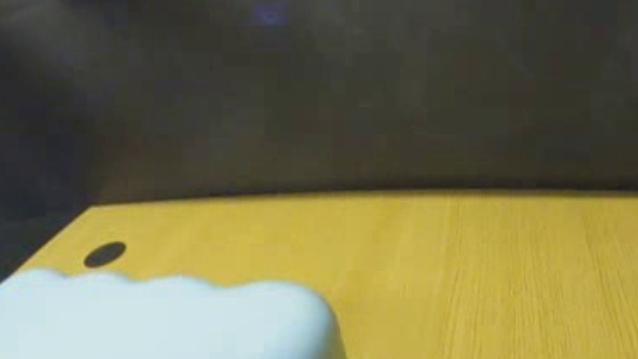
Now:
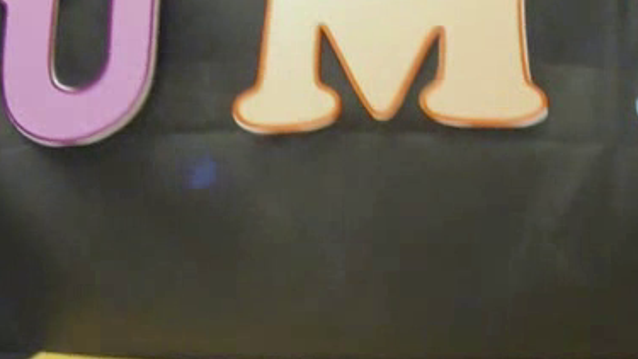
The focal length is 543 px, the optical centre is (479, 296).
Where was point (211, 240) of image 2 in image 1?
[269, 61]
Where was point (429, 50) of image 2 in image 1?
out of view
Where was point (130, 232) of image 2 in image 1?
[175, 65]
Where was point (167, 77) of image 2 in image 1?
out of view
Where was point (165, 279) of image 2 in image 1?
[219, 111]
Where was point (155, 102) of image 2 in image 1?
out of view
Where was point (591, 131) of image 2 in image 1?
out of view
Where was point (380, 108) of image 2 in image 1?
out of view
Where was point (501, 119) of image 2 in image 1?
out of view
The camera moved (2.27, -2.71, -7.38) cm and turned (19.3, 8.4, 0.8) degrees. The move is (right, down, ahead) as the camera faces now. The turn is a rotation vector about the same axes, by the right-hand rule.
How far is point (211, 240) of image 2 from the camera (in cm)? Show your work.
Same point in image 1: (269, 61)
Lens distortion: too large to triangulate
Depth by eye ≈ 58.2 cm
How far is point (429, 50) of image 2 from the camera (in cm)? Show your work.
Same point in image 1: out of view, so can't triangulate
Depth by eye ≈ 54.1 cm
